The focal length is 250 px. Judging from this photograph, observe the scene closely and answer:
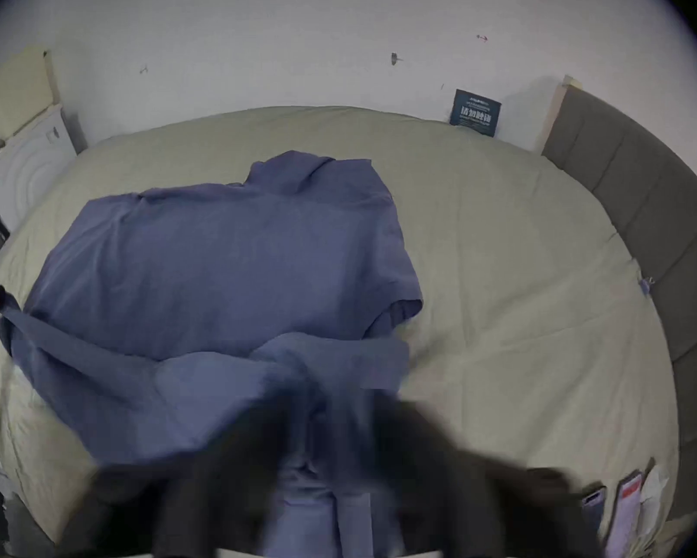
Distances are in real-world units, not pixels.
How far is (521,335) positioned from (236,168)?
0.483 meters

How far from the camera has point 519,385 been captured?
18.2 centimetres

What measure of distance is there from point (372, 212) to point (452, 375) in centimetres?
18.8

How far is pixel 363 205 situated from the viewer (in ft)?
0.916

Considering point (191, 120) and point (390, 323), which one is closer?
point (390, 323)

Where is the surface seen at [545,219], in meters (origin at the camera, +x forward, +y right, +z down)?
(0.337, 0.346, -0.106)

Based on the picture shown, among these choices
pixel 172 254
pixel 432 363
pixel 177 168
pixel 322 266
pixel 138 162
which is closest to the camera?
pixel 432 363

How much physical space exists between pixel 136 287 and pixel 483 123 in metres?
1.044

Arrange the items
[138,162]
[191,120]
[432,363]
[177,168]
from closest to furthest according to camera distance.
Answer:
[432,363], [177,168], [138,162], [191,120]

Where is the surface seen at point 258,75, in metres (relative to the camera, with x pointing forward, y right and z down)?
(0.617, -0.295, -0.701)

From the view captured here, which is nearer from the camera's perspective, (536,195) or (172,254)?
(172,254)

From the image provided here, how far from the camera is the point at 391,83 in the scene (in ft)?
2.095

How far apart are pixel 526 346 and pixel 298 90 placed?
91.2 centimetres

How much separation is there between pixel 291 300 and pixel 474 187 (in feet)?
1.194

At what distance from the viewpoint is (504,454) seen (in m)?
0.147

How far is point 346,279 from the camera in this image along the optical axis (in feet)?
0.730

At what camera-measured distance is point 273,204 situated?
28.7cm

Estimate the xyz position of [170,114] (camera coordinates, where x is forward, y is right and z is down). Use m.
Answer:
(0.689, -0.724, -0.694)

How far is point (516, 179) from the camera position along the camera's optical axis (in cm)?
42.5

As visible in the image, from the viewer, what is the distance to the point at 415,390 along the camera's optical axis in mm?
183

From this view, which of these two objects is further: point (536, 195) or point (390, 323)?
point (536, 195)

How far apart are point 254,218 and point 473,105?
83.8 cm

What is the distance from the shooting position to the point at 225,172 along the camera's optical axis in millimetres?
370
